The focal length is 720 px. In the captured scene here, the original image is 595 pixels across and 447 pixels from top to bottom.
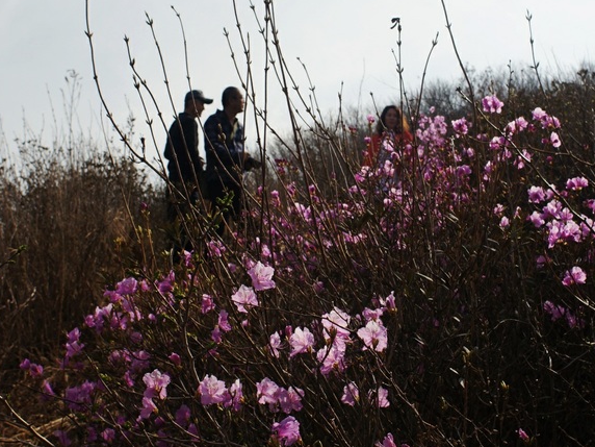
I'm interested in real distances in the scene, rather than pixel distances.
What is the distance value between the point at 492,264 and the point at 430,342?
1.46 ft

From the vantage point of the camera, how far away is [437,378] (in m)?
2.18

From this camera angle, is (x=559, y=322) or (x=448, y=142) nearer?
(x=559, y=322)

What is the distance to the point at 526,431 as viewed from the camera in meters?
2.24

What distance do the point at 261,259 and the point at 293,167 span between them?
5.05 ft

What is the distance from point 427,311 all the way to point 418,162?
0.75 metres

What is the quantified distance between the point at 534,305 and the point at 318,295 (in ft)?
2.67

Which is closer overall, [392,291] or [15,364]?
[392,291]

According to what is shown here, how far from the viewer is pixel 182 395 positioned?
8.50ft

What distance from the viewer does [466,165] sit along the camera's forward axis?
346 cm

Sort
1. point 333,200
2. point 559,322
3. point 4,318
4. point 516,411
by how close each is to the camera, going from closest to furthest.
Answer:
point 516,411 → point 559,322 → point 333,200 → point 4,318

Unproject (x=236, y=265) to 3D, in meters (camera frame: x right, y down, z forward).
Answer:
(-0.24, 0.16, 2.82)

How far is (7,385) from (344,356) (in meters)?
2.95

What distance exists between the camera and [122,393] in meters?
2.85

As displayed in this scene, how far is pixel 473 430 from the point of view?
6.65ft

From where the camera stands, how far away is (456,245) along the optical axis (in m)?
2.40

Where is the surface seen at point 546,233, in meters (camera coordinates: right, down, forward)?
(0.91, 0.04, 2.60)

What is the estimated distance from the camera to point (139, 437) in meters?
2.58

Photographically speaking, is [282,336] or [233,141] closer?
[282,336]

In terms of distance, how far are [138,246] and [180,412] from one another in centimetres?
148

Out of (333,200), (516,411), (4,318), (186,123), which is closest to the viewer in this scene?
(516,411)

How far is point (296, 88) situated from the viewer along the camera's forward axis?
8.58 feet

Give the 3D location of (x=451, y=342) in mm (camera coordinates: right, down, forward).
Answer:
(501, 384, 2331)
